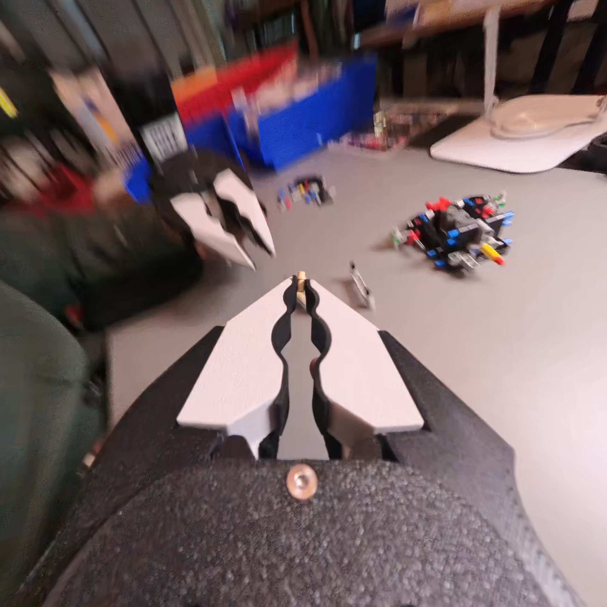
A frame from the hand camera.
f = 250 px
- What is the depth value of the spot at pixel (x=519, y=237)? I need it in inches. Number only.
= 9.8
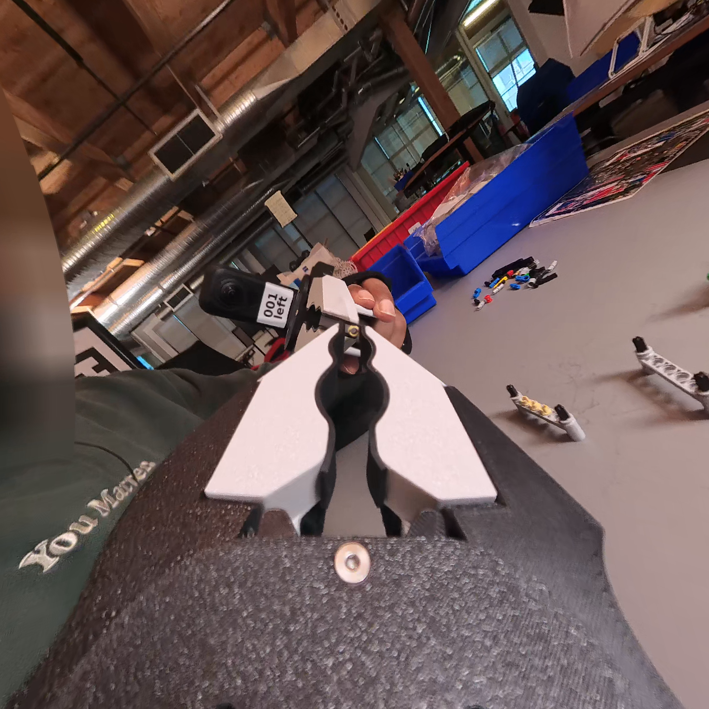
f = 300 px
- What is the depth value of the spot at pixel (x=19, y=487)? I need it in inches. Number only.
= 7.9
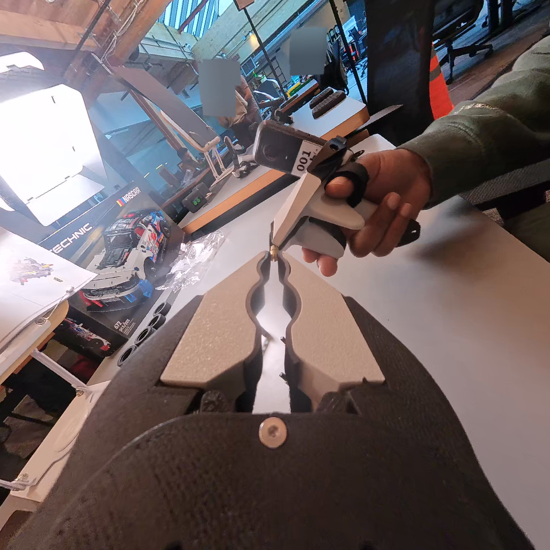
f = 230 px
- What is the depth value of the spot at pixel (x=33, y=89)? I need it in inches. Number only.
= 16.0
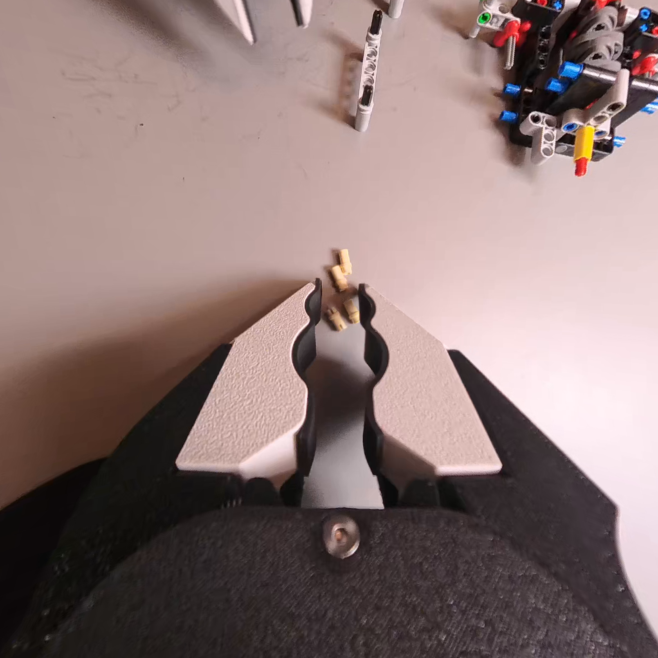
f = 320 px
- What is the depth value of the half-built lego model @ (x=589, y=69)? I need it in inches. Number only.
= 5.1
